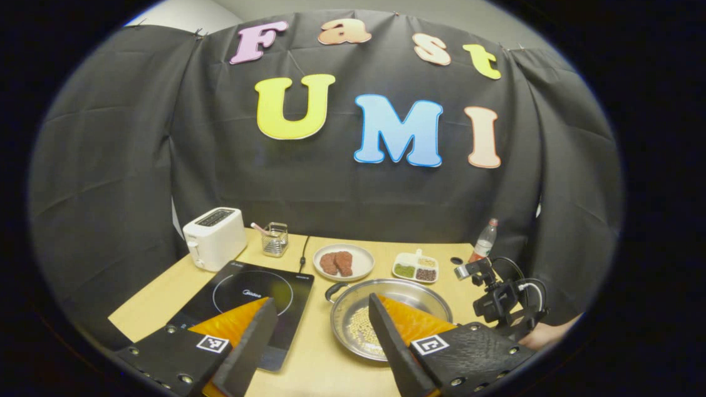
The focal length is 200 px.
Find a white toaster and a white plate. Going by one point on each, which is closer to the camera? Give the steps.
White toaster: at (213, 237), depth ≈ 53.6 cm
White plate: at (363, 256), depth ≈ 69.1 cm
Comparison: 53.6 < 69.1
Answer: white toaster
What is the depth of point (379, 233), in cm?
86.0
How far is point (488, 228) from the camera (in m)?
0.511
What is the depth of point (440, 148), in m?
0.722
